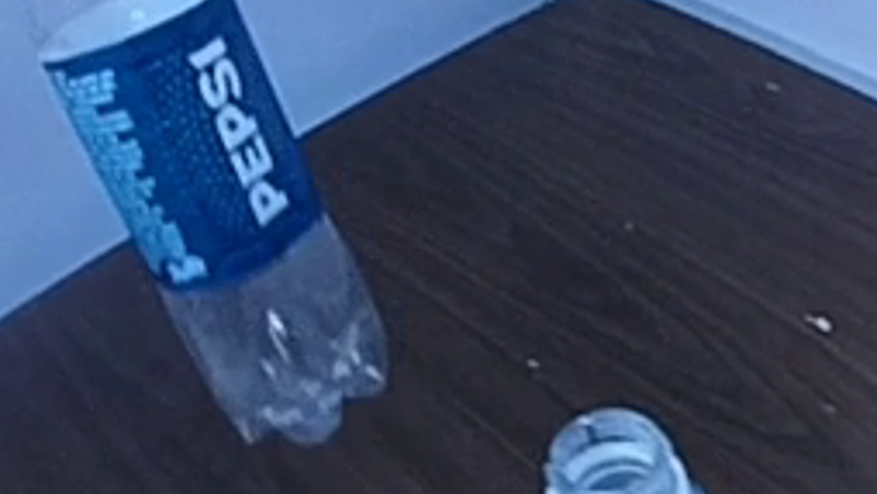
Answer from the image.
camera depth of the blue label at pixel (177, 119) (mm) = 298
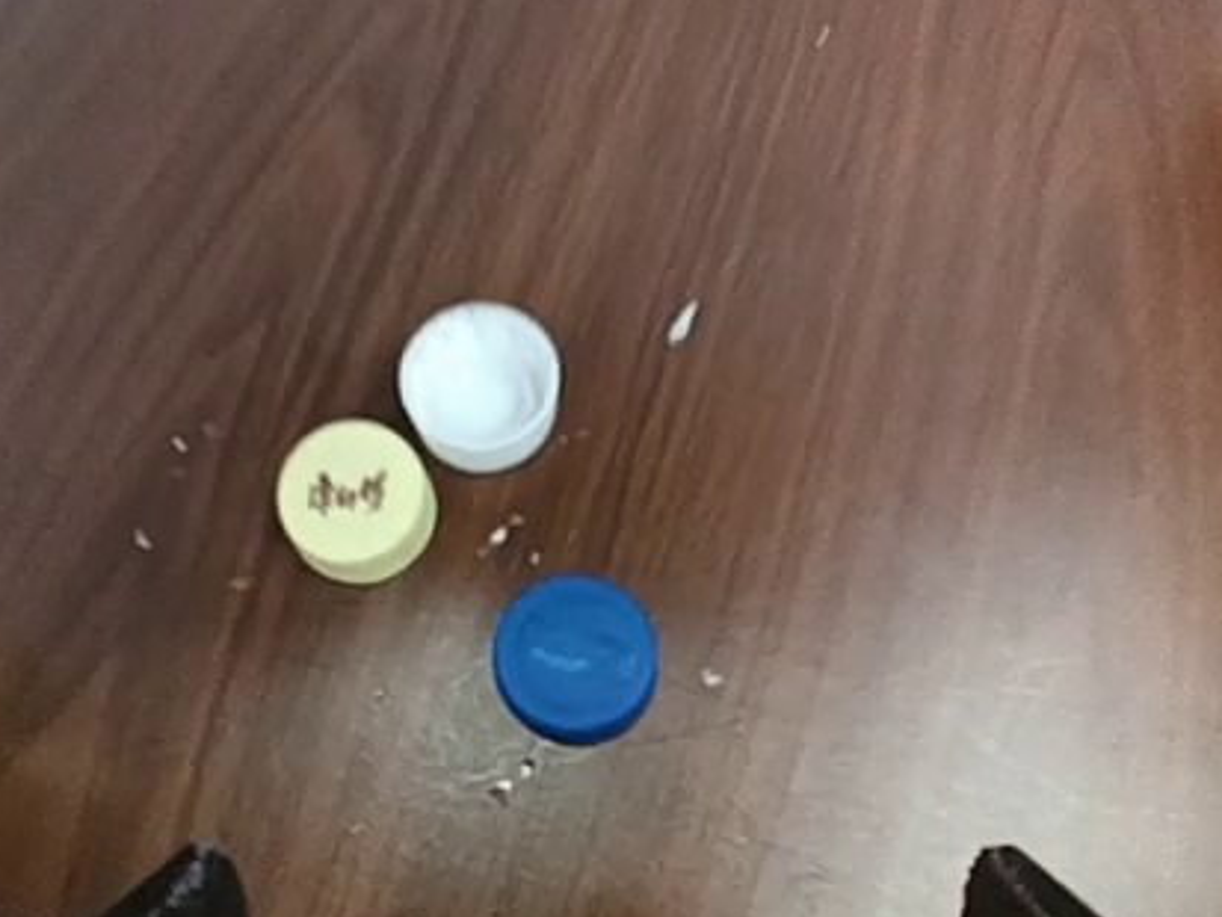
camera depth of the blue cap (mm) = 174
